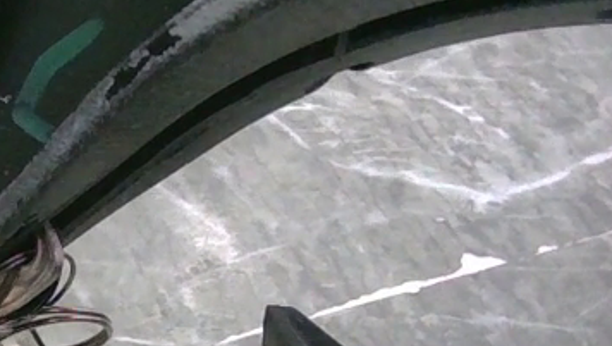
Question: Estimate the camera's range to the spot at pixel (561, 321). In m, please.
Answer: That's 0.355 m.

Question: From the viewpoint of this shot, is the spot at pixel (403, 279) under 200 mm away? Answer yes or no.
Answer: no

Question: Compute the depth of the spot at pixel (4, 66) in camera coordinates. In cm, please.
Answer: The camera is 8.9 cm from the spot at pixel (4, 66).

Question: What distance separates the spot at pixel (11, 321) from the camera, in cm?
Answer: Somewhere near 10.8 cm.

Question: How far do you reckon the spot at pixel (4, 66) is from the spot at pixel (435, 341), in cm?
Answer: They're about 27.3 cm apart.

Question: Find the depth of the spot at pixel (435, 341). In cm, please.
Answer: Estimated at 33.2 cm.

